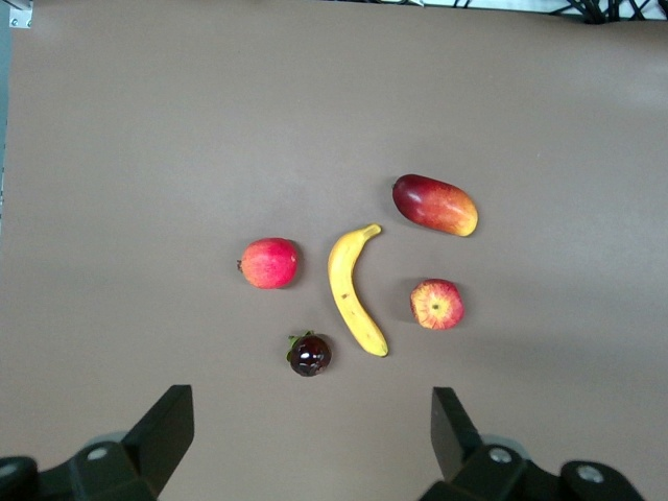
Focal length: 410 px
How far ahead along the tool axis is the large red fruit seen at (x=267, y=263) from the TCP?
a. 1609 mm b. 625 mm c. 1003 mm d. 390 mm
d. 390 mm
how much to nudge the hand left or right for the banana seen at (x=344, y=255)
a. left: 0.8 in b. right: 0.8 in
b. right: 0.8 in
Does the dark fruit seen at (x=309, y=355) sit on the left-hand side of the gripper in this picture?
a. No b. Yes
b. Yes
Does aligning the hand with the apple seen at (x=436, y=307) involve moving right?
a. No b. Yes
b. Yes
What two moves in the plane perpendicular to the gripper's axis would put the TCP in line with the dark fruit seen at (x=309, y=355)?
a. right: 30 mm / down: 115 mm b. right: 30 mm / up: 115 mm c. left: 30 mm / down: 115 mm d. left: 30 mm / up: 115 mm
c. left: 30 mm / down: 115 mm
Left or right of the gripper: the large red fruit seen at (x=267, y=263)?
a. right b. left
b. left
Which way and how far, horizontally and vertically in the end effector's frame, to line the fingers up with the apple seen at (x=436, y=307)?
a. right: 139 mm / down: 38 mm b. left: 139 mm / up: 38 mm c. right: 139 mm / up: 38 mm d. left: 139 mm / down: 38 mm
a. right: 139 mm / down: 38 mm
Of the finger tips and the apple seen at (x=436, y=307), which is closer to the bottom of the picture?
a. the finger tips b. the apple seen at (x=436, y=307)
a. the finger tips
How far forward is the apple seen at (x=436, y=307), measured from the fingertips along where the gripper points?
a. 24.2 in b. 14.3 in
b. 14.3 in
